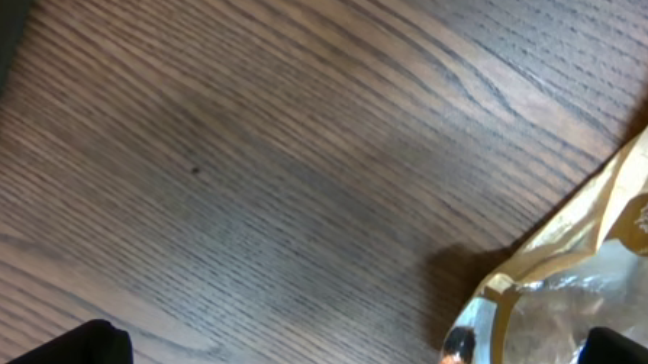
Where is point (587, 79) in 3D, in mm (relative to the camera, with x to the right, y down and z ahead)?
(98, -38, 169)

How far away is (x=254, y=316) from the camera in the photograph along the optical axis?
0.21m

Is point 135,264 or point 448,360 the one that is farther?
point 135,264

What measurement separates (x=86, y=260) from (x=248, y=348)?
8.1 centimetres

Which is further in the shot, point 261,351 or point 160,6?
point 261,351

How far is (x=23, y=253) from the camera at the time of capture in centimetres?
21.3

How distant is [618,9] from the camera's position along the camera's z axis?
163 millimetres

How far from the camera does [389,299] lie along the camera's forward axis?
19.9 centimetres

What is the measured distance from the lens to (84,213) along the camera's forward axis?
205mm

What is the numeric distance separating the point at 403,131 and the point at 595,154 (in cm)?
7.4

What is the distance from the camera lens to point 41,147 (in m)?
0.20

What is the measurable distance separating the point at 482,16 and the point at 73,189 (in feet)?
0.59

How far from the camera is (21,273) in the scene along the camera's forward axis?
0.22 meters

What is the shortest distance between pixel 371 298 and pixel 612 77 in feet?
0.42

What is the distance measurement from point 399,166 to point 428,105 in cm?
2.6

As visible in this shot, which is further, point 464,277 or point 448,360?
point 464,277

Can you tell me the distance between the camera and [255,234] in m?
0.20

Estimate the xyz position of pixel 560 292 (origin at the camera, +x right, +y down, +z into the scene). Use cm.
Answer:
(8.5, 4.0, 16.4)

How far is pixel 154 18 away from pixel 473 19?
4.73 inches

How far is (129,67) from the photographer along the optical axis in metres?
0.19

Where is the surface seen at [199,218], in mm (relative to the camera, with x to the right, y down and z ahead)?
(-52, 15, 200)
